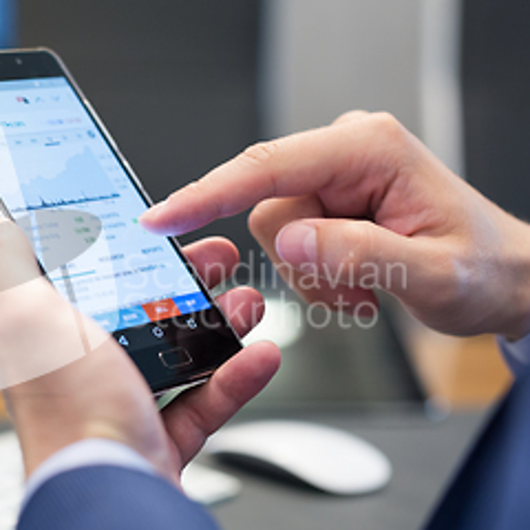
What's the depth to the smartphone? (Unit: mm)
555 mm

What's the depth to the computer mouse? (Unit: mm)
660 mm

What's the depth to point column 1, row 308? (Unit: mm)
442 mm

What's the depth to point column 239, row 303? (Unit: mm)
573 mm

